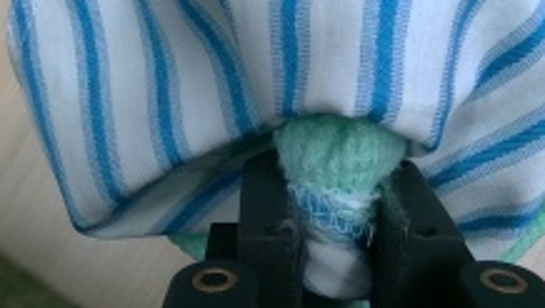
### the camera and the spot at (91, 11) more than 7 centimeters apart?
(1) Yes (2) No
1

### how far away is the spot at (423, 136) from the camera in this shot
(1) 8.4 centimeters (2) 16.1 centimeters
1

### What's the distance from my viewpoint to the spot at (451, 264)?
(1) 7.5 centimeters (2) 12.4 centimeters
1

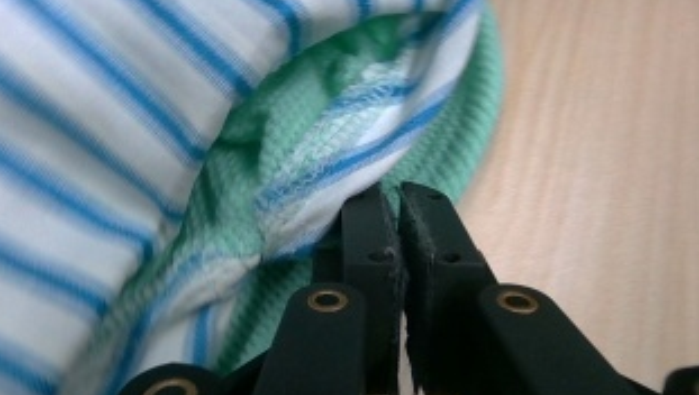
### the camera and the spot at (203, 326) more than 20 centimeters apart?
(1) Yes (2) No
2

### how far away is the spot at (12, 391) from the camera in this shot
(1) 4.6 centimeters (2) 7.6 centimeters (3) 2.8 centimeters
2

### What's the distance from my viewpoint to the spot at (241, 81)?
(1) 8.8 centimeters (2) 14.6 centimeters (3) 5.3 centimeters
1

